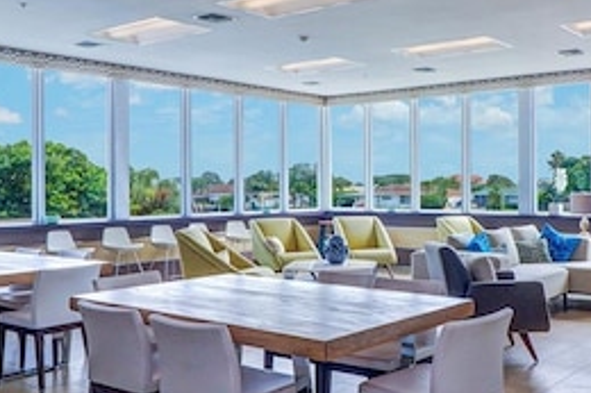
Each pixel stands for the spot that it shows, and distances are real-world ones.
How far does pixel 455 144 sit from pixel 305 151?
8.77 feet

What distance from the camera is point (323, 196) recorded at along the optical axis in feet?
39.3

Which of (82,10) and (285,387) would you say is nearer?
(285,387)

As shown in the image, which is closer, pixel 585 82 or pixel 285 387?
pixel 285 387

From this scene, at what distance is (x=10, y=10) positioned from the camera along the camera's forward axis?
654cm

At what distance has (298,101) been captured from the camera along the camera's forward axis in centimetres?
1156

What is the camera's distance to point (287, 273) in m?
7.64

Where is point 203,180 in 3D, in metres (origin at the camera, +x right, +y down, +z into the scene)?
(-1.27, -0.24, 10.42)

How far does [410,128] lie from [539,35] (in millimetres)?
4354

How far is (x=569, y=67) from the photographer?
846 centimetres

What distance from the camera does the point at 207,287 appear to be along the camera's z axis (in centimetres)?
423

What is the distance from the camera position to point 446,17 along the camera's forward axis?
615 cm

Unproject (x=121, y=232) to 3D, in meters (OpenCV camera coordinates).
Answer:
(-2.08, 0.45, 9.01)

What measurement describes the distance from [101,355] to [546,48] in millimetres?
5956

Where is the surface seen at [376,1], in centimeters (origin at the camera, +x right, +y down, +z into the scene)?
(70, -163, 570)

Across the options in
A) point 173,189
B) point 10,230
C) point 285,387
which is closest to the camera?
point 285,387

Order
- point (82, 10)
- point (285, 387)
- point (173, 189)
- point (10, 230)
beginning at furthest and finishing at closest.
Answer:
point (173, 189)
point (10, 230)
point (82, 10)
point (285, 387)

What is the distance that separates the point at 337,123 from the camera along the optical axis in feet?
39.3

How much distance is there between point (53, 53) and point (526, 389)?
671cm

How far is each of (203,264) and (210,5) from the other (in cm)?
266

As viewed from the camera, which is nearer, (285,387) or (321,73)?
(285,387)

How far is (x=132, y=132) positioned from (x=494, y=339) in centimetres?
756

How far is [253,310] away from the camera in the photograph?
11.2ft
